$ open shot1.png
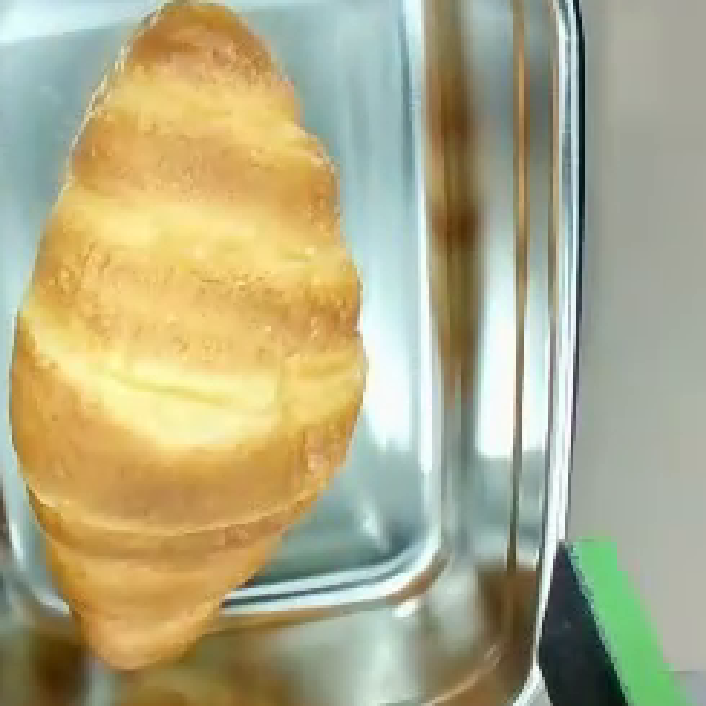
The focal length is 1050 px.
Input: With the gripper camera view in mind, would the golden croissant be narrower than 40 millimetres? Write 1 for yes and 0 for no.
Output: 0
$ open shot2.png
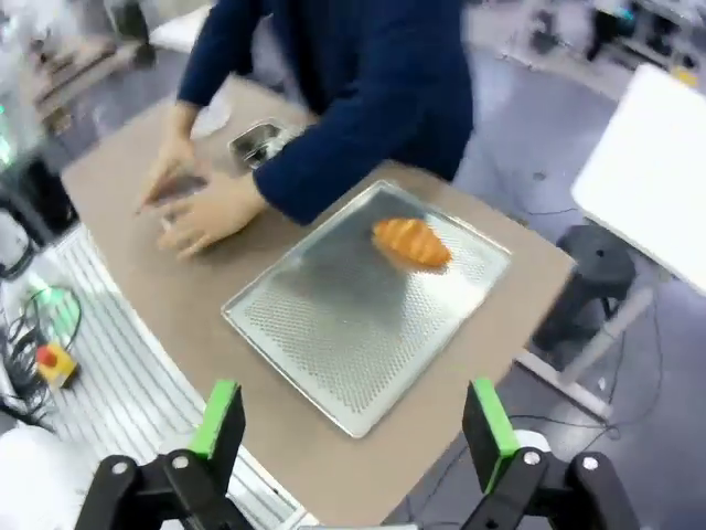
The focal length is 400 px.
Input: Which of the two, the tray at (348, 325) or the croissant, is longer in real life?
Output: the tray
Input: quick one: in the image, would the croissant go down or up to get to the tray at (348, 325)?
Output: down
